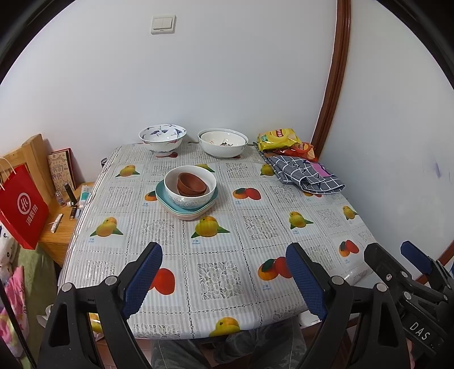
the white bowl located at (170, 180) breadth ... 122mm
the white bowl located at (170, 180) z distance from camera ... 391mm
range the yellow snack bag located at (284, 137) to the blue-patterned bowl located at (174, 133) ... 454mm
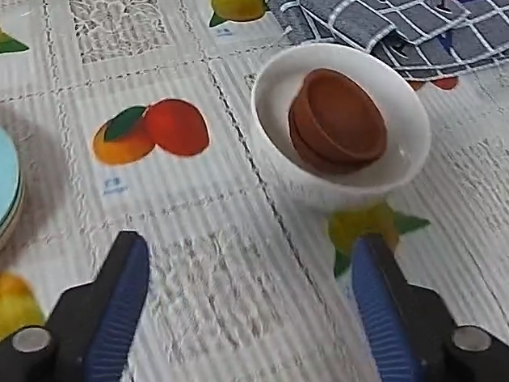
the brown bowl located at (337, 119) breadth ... 70mm
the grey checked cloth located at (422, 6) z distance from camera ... 455mm
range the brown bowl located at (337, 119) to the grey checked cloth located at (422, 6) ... 204mm
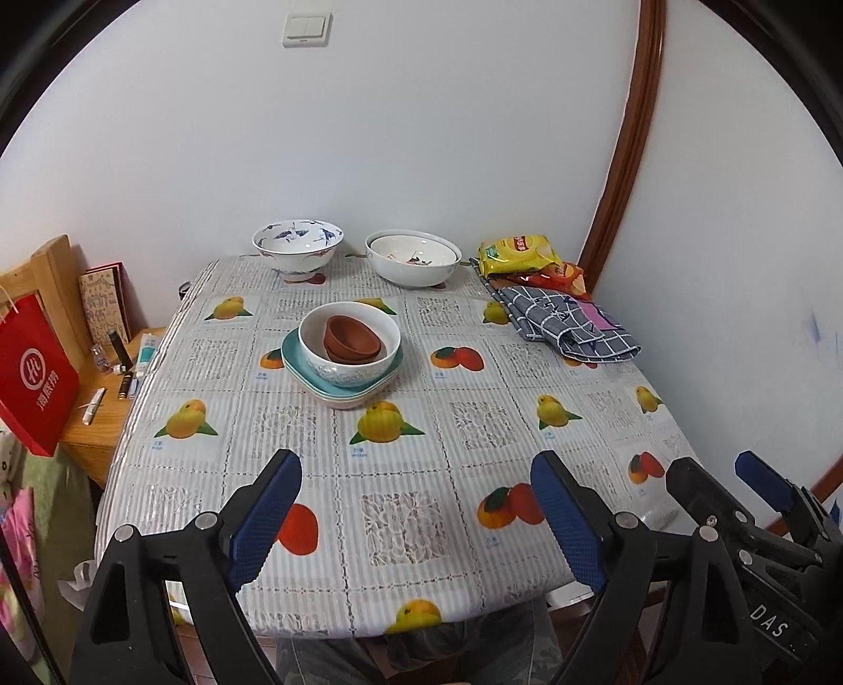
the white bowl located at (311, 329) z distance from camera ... 372mm
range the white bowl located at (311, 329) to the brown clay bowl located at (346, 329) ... 49mm
